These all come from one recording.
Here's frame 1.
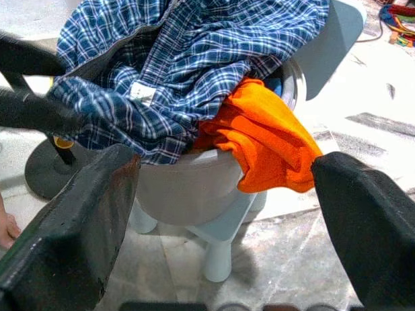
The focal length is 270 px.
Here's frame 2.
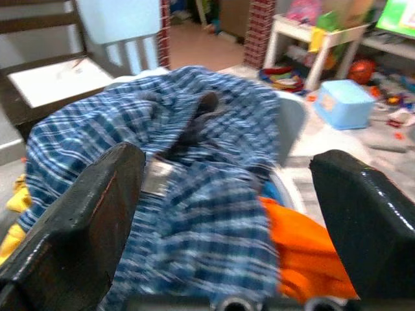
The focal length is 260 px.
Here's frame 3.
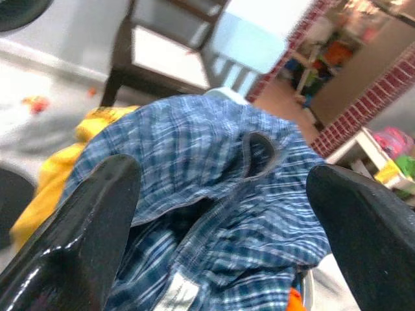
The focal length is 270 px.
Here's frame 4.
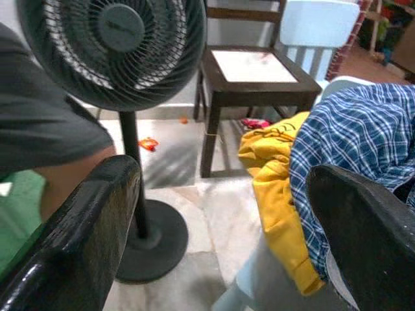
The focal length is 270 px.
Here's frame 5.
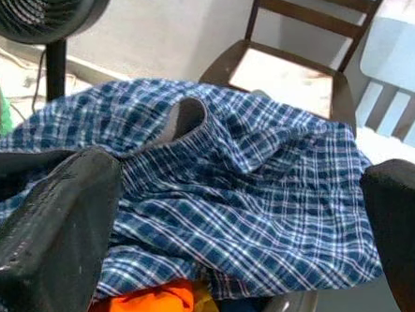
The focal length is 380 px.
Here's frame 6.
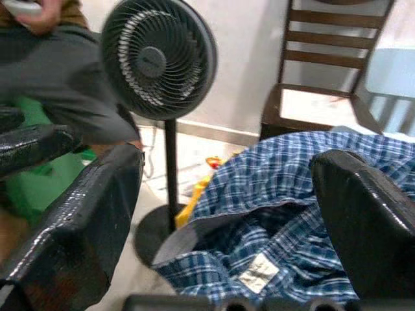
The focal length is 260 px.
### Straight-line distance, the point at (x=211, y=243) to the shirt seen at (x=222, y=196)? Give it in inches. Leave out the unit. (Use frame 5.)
3.1

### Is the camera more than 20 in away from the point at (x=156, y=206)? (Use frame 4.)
yes

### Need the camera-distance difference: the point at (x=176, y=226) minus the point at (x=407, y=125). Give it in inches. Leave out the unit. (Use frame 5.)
-35.5

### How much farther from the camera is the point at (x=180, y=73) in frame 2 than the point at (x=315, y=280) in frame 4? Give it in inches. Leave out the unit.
7.7

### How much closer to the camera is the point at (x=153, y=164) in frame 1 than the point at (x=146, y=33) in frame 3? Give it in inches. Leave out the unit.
28.0

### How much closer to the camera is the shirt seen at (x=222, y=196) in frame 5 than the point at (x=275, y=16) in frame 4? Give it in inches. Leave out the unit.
29.0

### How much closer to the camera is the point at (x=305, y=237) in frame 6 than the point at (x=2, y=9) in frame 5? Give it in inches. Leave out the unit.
11.6

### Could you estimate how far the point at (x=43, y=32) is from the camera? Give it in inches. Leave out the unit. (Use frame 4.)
14.3

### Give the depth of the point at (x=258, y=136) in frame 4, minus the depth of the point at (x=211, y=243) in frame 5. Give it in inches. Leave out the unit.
4.9

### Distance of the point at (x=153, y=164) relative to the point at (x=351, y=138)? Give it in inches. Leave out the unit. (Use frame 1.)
41.0

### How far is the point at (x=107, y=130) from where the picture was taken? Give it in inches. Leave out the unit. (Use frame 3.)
10.7

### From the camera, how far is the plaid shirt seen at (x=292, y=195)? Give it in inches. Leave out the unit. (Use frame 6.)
13.3

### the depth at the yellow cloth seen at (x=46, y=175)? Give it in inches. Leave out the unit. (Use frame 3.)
10.5

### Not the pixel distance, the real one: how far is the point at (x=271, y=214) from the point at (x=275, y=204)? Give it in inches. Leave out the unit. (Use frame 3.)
1.6

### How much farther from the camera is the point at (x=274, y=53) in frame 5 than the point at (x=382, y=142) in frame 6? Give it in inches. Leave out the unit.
29.1

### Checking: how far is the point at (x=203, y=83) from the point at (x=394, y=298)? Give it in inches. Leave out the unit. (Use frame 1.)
10.9

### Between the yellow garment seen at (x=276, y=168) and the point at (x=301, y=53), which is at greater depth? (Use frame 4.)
point at (x=301, y=53)

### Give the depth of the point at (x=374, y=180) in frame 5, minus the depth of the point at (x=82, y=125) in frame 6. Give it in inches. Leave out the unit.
-20.5

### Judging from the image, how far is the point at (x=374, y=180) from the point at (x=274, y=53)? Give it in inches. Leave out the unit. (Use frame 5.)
45.3

